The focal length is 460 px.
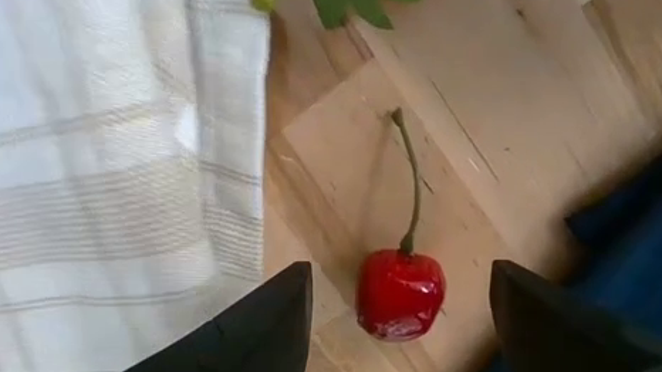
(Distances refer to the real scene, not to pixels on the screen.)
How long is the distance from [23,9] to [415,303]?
0.101m

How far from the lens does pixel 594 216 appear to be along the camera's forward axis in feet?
0.354

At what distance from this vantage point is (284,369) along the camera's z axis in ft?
0.266

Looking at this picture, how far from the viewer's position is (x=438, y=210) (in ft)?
0.385

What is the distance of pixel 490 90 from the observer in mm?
110

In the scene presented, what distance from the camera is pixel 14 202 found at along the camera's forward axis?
11.1 cm

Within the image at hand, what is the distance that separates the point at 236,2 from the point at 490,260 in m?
0.087

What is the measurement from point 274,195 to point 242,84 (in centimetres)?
3.0

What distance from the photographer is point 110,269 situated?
107mm

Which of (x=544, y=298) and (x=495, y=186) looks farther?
(x=495, y=186)

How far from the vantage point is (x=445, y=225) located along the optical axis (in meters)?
0.118

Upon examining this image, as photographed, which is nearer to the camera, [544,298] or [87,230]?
[544,298]

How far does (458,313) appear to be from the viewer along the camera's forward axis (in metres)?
0.122

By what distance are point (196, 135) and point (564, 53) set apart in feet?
0.287

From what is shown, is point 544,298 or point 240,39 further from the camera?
point 240,39

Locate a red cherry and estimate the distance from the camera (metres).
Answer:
[398,293], 0.106 metres

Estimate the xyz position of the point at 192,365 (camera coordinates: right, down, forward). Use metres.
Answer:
(-0.018, 0.024, 0.061)

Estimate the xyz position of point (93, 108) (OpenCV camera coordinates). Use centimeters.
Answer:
(-4.8, -1.6, 9.7)
